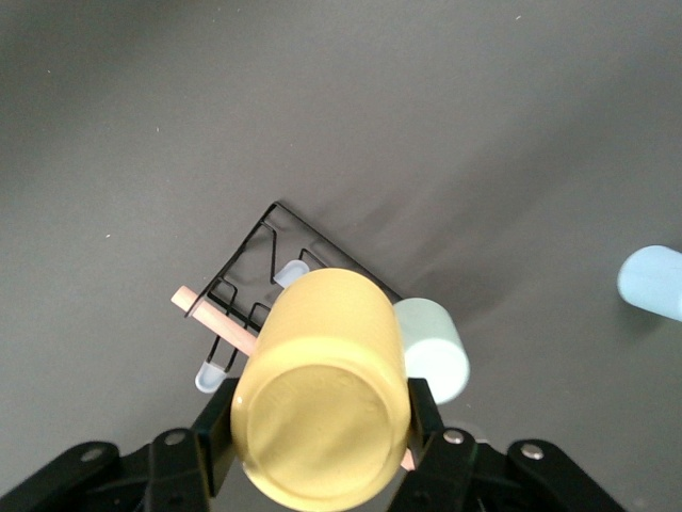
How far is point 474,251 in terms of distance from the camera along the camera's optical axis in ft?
1.519

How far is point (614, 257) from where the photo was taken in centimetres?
47.3

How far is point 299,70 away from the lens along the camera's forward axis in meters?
0.409

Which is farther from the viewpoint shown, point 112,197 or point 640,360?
point 640,360

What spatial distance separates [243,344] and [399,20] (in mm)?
338

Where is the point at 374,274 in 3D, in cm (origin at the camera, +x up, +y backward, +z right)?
(-1.9, -46.4, 3.4)

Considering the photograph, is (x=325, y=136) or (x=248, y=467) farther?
(x=325, y=136)

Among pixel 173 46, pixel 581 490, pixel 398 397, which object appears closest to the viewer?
pixel 581 490

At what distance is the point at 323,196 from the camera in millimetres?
441

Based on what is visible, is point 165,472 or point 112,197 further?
point 112,197

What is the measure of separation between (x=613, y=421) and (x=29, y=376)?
2.356 feet

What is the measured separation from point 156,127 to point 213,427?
0.377m

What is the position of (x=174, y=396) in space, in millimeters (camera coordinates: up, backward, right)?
(-165, -488, -202)

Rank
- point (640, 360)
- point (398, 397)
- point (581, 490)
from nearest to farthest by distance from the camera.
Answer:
1. point (581, 490)
2. point (398, 397)
3. point (640, 360)

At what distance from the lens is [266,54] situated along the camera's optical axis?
0.404 m

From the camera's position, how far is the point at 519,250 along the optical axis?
465 mm

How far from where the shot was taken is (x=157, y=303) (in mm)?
460

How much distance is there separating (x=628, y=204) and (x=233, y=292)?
1.483 feet

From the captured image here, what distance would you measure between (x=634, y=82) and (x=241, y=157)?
418mm

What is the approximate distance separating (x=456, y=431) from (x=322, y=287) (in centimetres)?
7.3

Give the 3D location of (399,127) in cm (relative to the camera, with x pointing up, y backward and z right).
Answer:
(13.5, -42.7, 5.7)

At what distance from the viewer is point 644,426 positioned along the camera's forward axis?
53.1 centimetres

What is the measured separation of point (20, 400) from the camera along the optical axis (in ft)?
1.574
